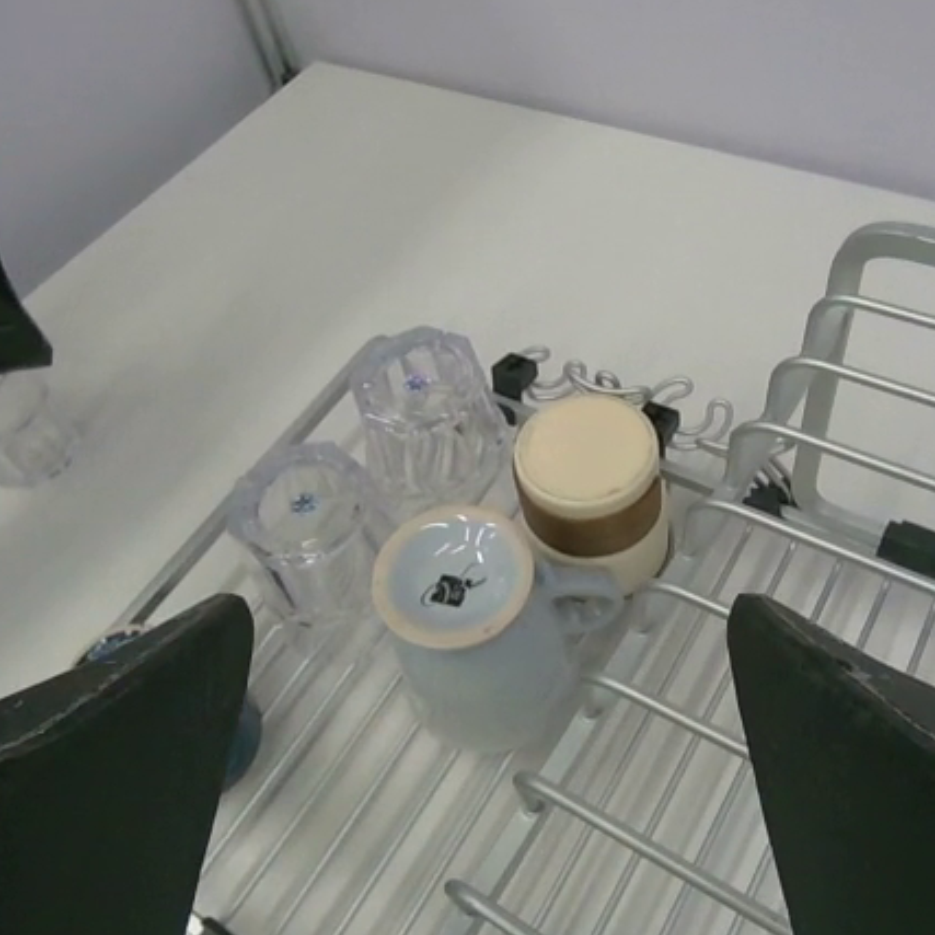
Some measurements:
Depth-wise, along the approach, the pale blue cup at (478, 614) lies in front of the fingers by 10cm.
In this image, the tan cup at (590, 487) sits on the gripper's right.
In this image, the depth of the tan cup at (590, 487) is roughly 37cm.
Counting only the direction the gripper points, the dish rack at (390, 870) is ahead of the jaw tips by 5cm.
The sideways correction needed to align the end effector with the dish rack is 5cm to the left.
